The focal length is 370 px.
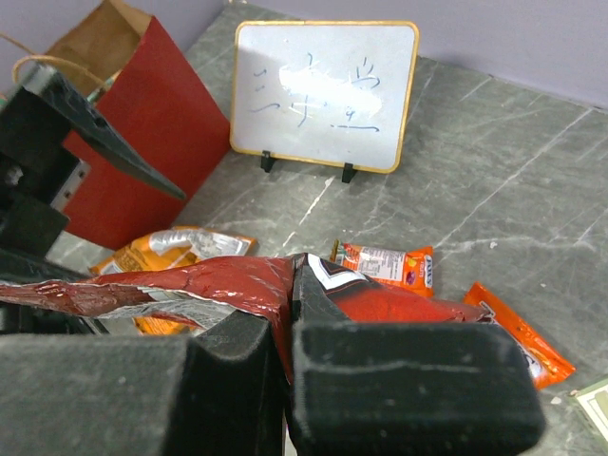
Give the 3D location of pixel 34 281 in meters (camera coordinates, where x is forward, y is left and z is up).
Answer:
(0.243, 0.182, -0.037)

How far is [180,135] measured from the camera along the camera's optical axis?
1.885ft

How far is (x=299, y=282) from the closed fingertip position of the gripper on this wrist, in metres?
0.031

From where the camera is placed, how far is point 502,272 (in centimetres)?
48.9

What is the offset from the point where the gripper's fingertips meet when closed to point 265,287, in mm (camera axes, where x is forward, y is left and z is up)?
(-36, 11, -2)

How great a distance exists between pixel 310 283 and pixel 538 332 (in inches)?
17.68

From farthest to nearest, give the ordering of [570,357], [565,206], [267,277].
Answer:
[565,206], [570,357], [267,277]

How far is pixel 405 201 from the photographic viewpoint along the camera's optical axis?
1.853 ft

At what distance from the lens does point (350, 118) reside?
572 millimetres

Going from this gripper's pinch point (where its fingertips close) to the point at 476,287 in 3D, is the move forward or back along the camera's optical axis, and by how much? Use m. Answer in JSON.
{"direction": "forward", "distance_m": 0.330}

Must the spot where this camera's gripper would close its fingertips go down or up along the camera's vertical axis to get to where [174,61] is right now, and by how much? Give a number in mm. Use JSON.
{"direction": "up", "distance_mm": 243}

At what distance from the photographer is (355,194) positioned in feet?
1.948

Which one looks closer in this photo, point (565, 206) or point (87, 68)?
point (565, 206)

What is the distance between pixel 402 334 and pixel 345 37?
59.2cm

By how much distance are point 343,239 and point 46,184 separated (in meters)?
0.391

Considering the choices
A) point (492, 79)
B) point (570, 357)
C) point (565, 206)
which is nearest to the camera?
point (570, 357)

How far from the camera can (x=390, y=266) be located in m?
0.493

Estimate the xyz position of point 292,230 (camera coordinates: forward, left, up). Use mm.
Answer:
(602, 31, -8)

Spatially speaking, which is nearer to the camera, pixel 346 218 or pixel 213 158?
pixel 346 218

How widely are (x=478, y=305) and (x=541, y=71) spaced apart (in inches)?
14.41

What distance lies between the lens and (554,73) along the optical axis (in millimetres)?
542

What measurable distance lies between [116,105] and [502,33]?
0.543 metres

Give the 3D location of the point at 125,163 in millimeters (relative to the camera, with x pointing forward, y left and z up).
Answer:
(280, 140, 46)

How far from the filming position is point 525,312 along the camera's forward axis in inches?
18.26

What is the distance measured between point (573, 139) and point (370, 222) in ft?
1.016

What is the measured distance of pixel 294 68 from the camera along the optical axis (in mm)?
591
